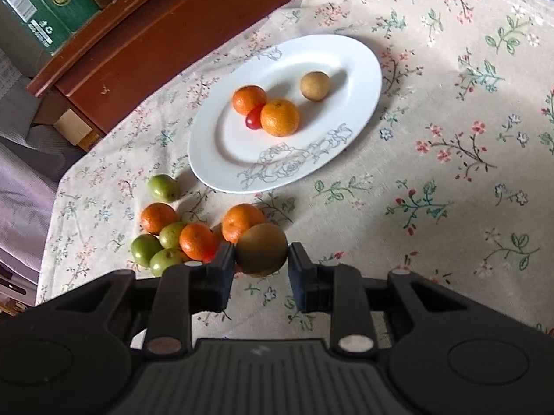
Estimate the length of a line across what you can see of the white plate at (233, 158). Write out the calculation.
Physical size ≈ 20.2 cm
Edges: (192, 169), (376, 58)
Apparent size = sqrt((376 - 192)^2 + (169 - 58)^2) = 215 px
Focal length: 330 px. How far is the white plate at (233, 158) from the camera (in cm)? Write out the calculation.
Distance = focal length * physical size / apparent size = 330 * 20.2 / 215 = 31.0 cm
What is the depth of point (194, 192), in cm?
31.3
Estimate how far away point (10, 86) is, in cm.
57.1
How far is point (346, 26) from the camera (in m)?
0.347
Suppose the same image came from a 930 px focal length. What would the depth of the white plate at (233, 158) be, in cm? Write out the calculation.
Distance = focal length * physical size / apparent size = 930 * 20.2 / 215 = 87.4 cm
